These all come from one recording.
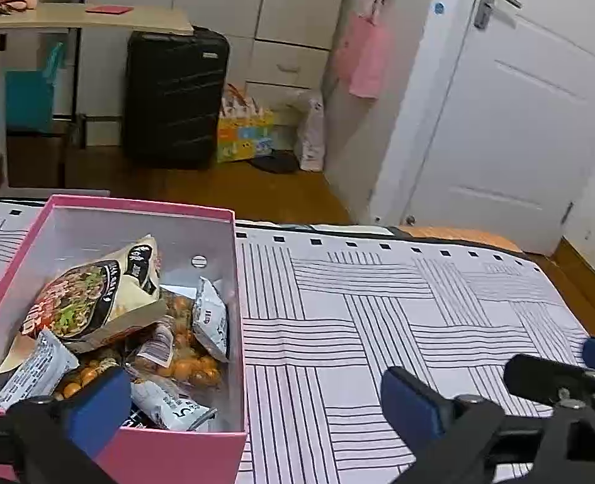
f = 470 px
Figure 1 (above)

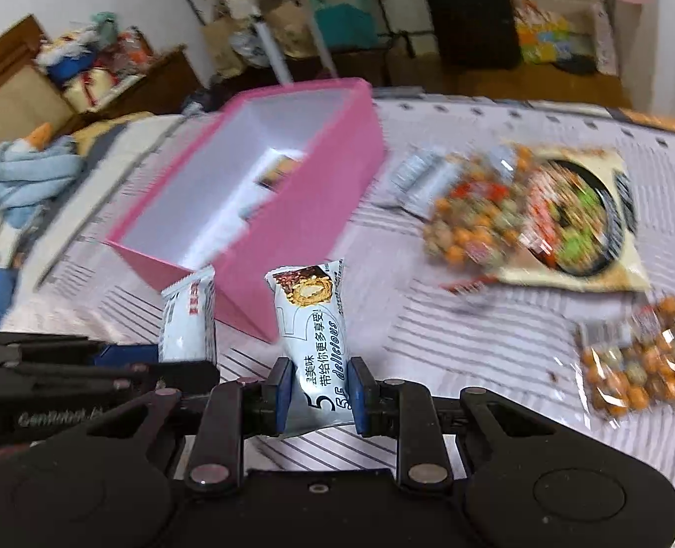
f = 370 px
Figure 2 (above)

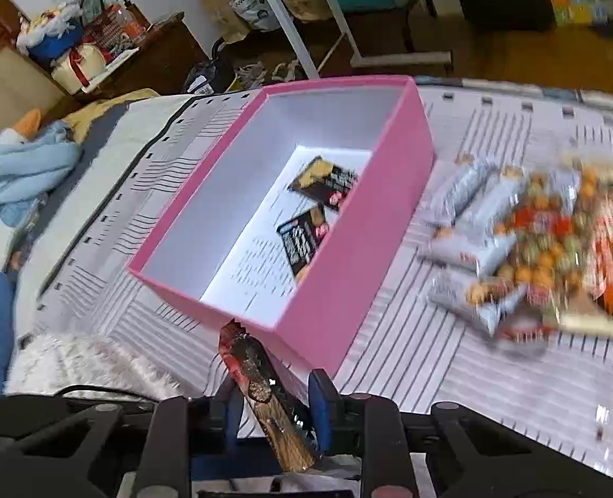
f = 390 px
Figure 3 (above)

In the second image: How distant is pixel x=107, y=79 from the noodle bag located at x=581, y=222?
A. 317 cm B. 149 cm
B.

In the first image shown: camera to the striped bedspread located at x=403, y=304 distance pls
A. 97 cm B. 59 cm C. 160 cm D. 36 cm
B.

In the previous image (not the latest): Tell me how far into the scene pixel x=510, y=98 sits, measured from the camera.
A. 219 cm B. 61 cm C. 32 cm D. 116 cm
D.

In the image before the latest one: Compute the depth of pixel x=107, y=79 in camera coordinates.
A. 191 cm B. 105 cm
B.

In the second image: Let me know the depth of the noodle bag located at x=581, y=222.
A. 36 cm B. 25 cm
B.

